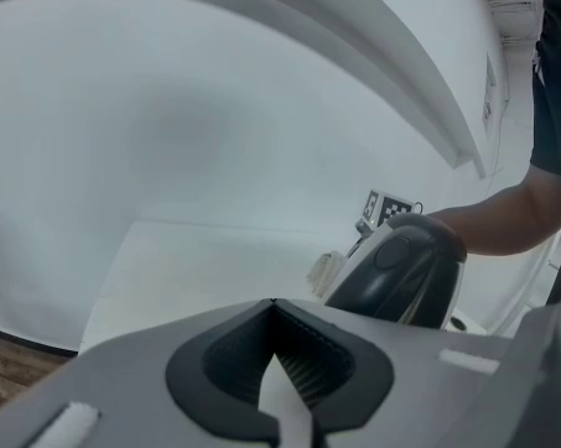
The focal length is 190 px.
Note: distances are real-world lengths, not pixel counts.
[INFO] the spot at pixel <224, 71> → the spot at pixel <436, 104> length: 860 millimeters
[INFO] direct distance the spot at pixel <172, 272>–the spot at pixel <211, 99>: 372 millimeters
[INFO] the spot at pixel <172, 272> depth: 305 millimeters
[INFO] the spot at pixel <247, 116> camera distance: 400 millimeters
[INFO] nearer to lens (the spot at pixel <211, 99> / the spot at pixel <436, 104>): the spot at pixel <211, 99>
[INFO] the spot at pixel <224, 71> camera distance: 331 millimeters
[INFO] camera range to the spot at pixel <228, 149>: 420 millimeters
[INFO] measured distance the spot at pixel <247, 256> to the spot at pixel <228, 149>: 261 millimeters
